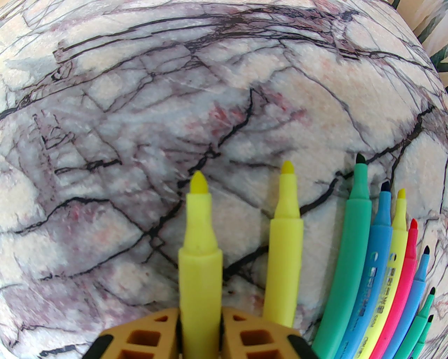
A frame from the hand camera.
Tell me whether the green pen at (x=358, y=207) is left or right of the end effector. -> Right.
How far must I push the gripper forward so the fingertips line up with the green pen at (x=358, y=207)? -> 1.9 cm.
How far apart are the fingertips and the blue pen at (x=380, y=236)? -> 9.3 cm.
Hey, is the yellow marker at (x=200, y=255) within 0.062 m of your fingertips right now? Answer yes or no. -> Yes.
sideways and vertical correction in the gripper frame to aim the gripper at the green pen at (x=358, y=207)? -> Right: 7.3 cm; up: 3.1 cm.
